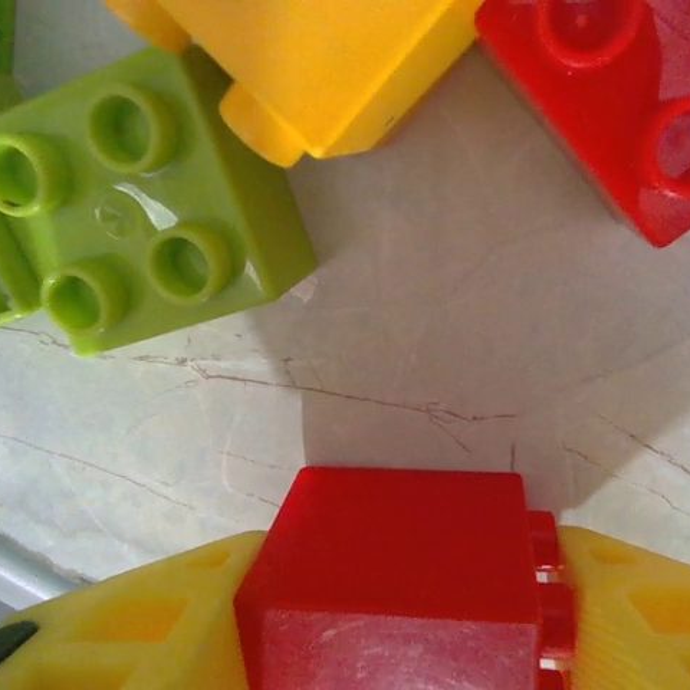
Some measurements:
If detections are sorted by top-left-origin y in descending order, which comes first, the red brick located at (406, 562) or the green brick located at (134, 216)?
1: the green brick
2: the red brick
2
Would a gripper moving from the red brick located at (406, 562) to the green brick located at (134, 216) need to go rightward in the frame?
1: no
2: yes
1
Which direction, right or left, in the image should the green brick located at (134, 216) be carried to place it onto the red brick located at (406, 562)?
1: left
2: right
2
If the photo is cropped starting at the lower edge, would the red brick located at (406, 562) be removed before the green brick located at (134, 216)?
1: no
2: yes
2
